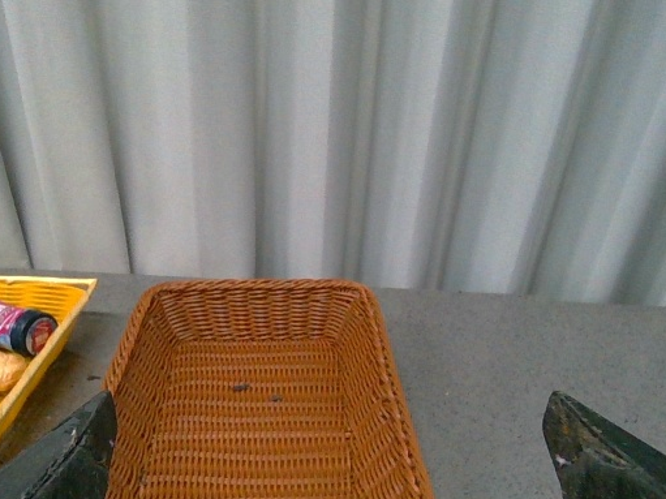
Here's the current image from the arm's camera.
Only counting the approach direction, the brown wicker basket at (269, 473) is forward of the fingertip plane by 0.21 metres.
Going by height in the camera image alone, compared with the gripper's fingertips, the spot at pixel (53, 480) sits lower.
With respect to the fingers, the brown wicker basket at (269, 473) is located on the left.
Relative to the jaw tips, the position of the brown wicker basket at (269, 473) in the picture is lower.
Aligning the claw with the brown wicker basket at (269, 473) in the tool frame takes 0.01 metres left and 0.26 metres down.
